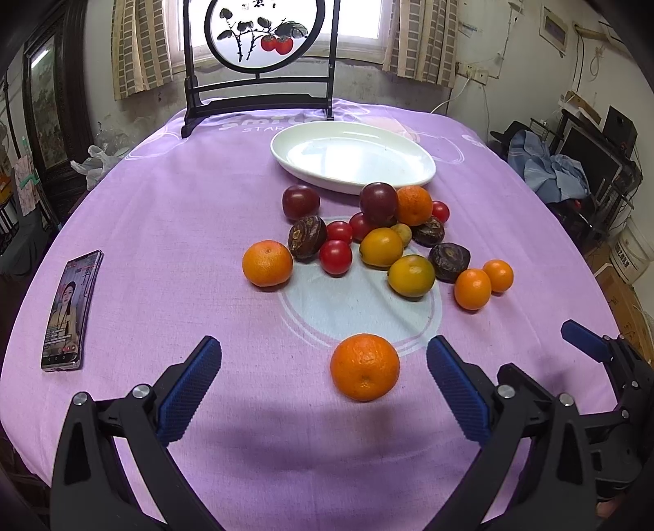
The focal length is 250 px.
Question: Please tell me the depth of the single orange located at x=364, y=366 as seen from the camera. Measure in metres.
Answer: Looks like 0.139m.

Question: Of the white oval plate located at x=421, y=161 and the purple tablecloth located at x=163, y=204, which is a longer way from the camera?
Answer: The white oval plate sits farther back.

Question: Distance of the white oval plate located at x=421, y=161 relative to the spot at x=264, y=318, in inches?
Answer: It comes to 13.6in.

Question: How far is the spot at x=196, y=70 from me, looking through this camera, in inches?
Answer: Estimated at 31.6in.

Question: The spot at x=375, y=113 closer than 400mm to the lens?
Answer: no

